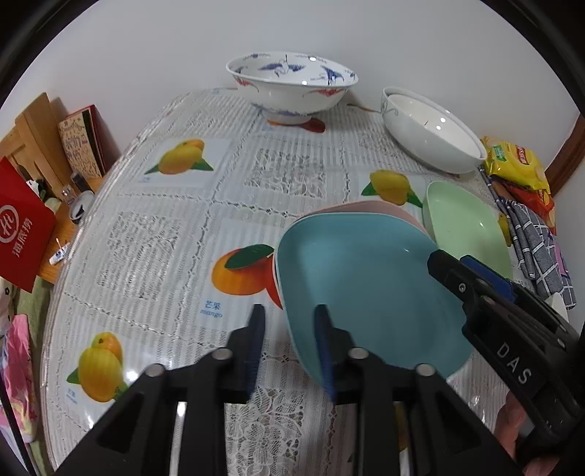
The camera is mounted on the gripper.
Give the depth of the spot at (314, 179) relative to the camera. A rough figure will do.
9 inches
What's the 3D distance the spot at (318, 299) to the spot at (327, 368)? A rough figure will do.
3 inches
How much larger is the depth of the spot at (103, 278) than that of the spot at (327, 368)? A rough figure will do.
3 inches
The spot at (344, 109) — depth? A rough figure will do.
13 inches
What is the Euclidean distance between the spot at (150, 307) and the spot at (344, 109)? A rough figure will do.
16 inches
